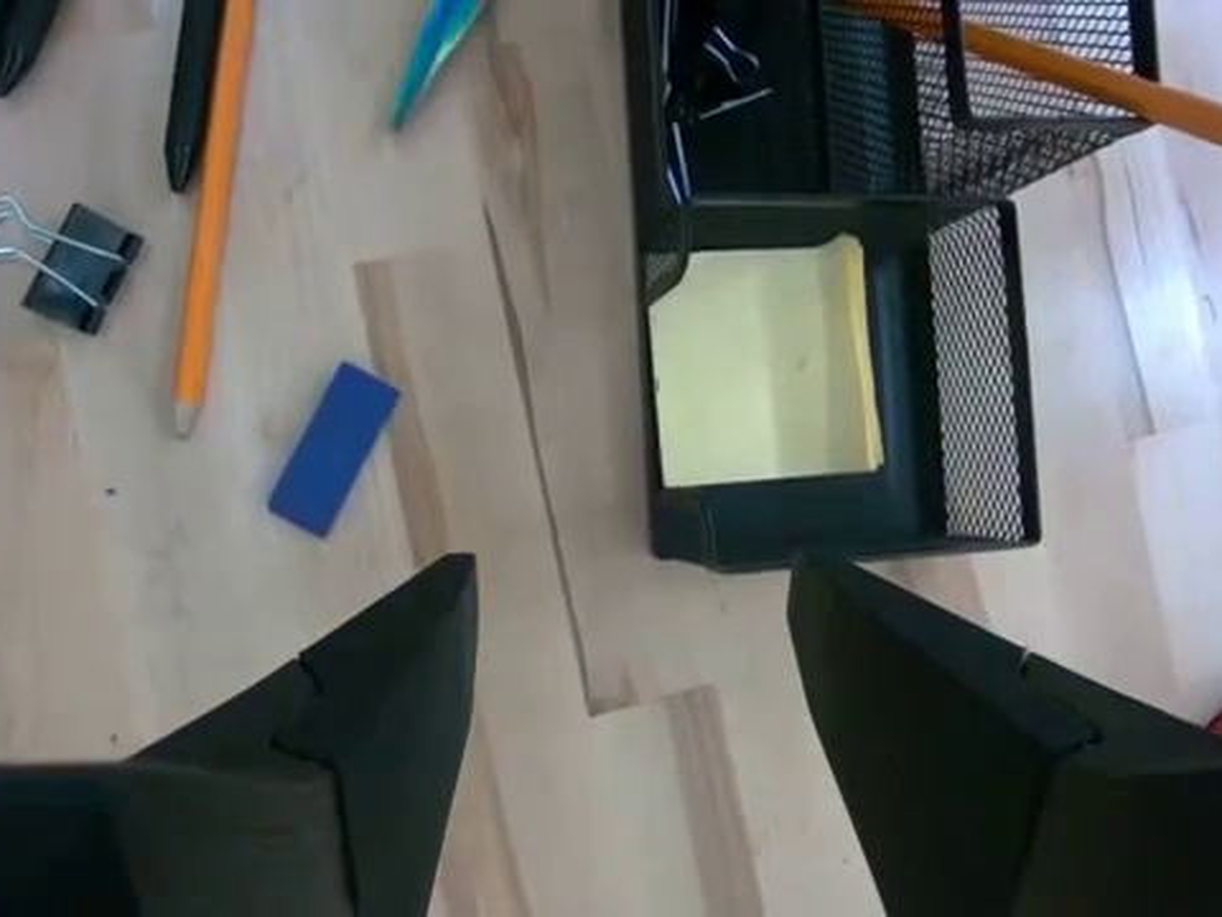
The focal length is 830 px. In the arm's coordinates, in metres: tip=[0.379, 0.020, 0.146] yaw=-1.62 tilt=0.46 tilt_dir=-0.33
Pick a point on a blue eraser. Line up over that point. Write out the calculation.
Blue eraser: at (329, 447)
Spot straight below the gripper: (540, 553)
Gap right in the picture ≈ -0.064 m
Gap up in the picture ≈ 0.032 m
Picture right, in the arm's axes = (cos(yaw), sin(yaw)) = (cos(-1.62), sin(-1.62)) = (-0.049, -0.999)
Picture up, in the arm's axes = (-sin(yaw), cos(yaw)) = (0.999, -0.049)
Move = gap right × picture right + gap up × picture up = -0.064 × (-0.049, -0.999) + 0.032 × (0.999, -0.049) = (0.035, 0.062) m
New position = tip + move = (0.379, 0.020) + (0.035, 0.062) = (0.414, 0.082) m
Length of the move = √(0.035² + 0.062²) = 0.071 m
Lined up before moving (within 0.02 m)? 0.071 ≥ 0.02, so no
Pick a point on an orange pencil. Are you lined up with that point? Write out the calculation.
Orange pencil: at (1111, 92)
Spot straight below the gripper: (540, 553)
Gap right in the picture ≈ 0.127 m
Gap up in the picture ≈ 0.113 m
Picture right, in the arm's axes = (cos(yaw), sin(yaw)) = (cos(-1.62), sin(-1.62)) = (-0.049, -0.999)
Picture up, in the arm's axes = (-sin(yaw), cos(yaw)) = (0.999, -0.049)
Move = gap right × picture right + gap up × picture up = 0.127 × (-0.049, -0.999) + 0.113 × (0.999, -0.049) = (0.107, -0.132) m
New position = tip + move = (0.379, 0.020) + (0.107, -0.132) = (0.486, -0.112) m
Length of the move = √(0.107² + (-0.132)²) = 0.170 m
Lined up (within 0.02 m)? 0.170 ≥ 0.02, so no
